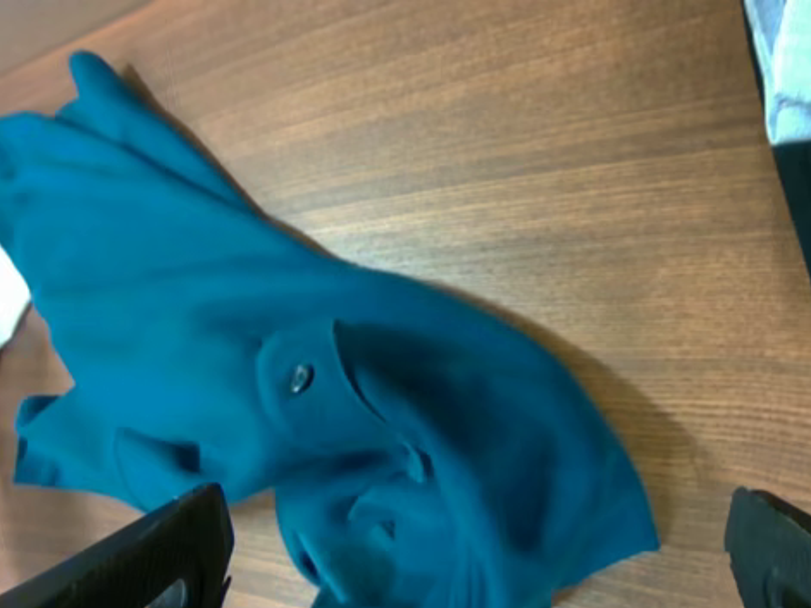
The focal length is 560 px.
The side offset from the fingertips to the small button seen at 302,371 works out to 6.9 centimetres to the left.
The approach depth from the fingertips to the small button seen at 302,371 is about 10.4 centimetres.
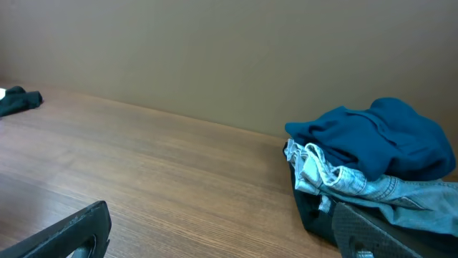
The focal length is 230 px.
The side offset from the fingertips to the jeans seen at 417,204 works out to 27.2 centimetres to the right.
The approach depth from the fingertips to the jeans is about 18.4 centimetres.
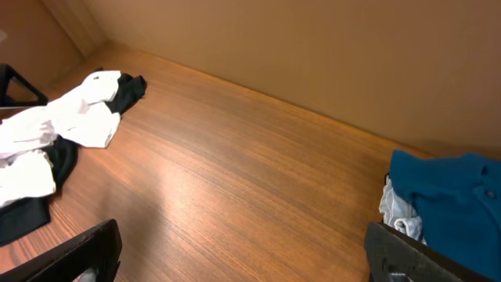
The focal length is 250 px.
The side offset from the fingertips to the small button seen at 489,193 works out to 30.2 centimetres to the right.
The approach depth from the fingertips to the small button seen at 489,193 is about 19.1 centimetres.
